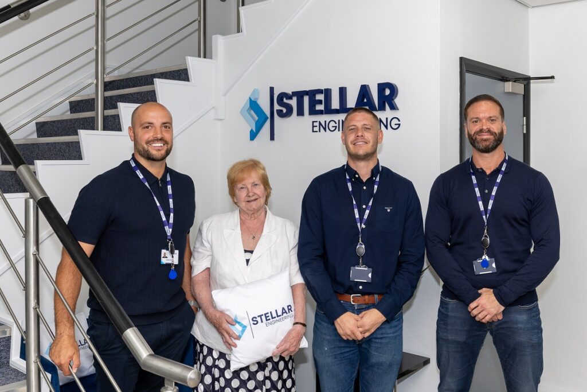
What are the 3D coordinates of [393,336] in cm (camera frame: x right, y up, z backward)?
(46, -64, -271)

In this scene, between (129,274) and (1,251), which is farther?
(1,251)

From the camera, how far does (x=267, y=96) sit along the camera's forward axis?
407 centimetres

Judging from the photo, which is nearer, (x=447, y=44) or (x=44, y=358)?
(x=44, y=358)

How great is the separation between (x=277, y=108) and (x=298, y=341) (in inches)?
70.0

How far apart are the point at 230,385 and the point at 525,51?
9.88 ft

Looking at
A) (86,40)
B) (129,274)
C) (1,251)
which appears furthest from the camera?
(86,40)

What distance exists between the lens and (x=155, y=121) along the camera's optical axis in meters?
2.59

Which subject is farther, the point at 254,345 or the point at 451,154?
the point at 451,154

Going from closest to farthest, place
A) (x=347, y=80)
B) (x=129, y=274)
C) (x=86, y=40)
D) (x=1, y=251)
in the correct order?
(x=129, y=274), (x=1, y=251), (x=347, y=80), (x=86, y=40)

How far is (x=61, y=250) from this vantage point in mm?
3348

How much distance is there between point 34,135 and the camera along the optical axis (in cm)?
459

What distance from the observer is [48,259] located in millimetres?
3273

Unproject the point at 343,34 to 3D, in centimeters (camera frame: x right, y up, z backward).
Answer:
(31, 101, -368)

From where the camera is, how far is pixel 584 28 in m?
3.92

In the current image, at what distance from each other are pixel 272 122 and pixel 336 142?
55cm

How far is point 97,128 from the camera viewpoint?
142 inches

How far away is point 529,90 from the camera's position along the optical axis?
163 inches

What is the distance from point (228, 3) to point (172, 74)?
7.42 ft

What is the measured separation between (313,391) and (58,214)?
244 centimetres

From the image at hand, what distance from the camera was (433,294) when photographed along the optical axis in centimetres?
335

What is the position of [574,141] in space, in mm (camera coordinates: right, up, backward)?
(1884, 366, -3975)

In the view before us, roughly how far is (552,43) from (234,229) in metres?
2.67
